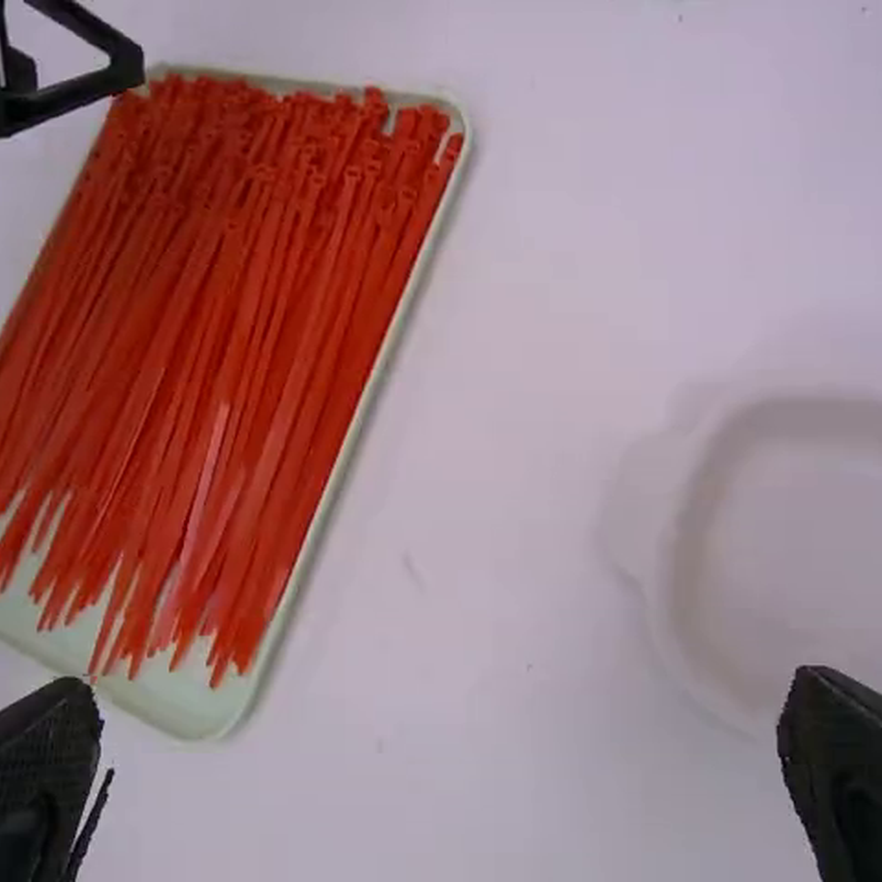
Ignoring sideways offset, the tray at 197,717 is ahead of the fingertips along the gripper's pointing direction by 7.8in.
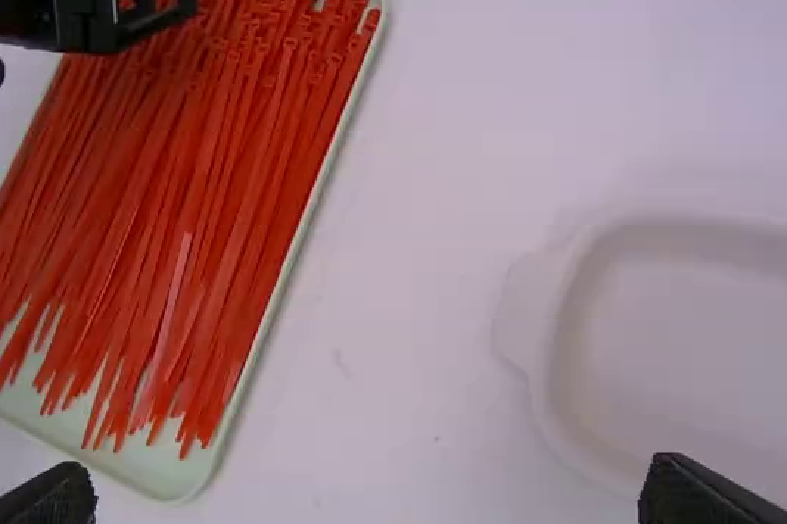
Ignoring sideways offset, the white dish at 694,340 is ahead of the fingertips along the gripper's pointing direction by 7.4in.
